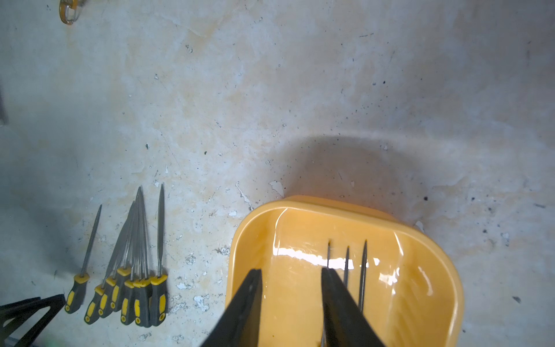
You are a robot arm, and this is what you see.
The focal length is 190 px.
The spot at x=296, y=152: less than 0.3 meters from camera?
yes
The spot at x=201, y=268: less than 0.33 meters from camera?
yes
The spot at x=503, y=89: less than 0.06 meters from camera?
no
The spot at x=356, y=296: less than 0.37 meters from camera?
yes
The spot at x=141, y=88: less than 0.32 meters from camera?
yes
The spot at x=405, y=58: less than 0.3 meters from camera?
yes
